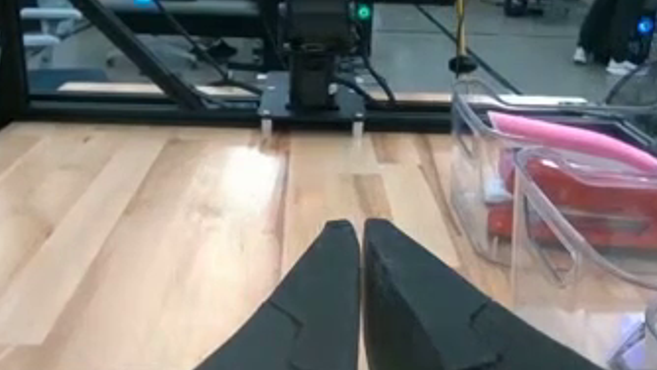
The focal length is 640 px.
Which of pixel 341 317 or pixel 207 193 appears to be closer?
pixel 341 317

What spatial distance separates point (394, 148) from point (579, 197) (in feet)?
0.89

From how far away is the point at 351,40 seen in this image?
71.5cm

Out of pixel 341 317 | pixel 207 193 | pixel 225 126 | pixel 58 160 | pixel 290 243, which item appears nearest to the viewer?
pixel 341 317

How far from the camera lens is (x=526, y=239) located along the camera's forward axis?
0.40 meters

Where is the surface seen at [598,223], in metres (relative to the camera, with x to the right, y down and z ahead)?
(0.200, 0.028, 0.485)

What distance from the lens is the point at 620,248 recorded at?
1.631 feet

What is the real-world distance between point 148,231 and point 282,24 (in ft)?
1.05

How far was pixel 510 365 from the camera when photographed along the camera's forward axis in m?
0.06

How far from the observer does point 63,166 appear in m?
0.63

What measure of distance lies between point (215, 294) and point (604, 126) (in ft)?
1.80

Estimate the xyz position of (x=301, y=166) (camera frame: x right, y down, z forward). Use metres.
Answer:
(-0.028, -0.020, 0.655)

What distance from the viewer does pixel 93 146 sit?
0.69 metres

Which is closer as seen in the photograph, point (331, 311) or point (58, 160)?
point (331, 311)

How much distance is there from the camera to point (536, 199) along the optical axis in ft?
1.22

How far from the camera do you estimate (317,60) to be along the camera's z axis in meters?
0.74

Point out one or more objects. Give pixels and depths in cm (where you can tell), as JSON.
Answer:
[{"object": "pink stapler", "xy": [573, 138]}, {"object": "red stapler", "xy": [626, 211], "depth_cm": 48.3}]
